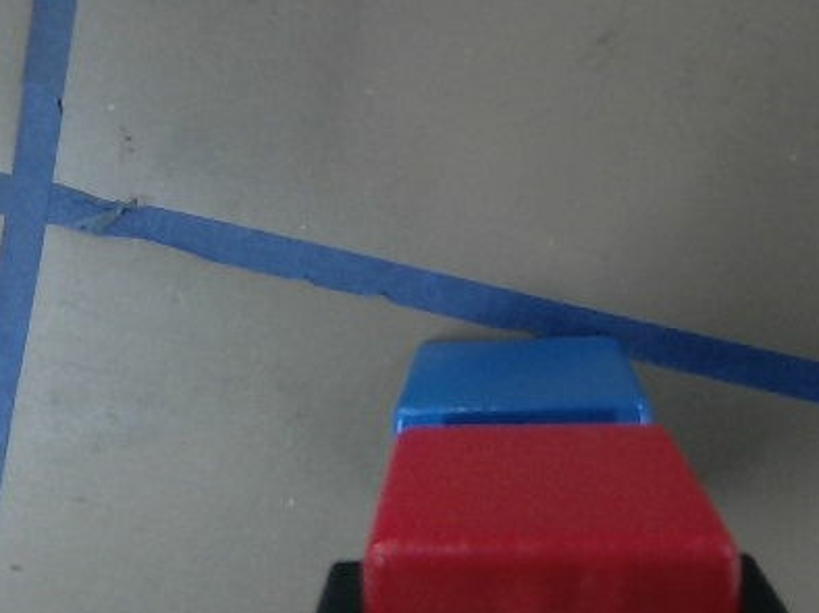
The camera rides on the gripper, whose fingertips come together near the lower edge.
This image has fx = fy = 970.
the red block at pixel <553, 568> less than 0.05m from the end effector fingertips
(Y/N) Y
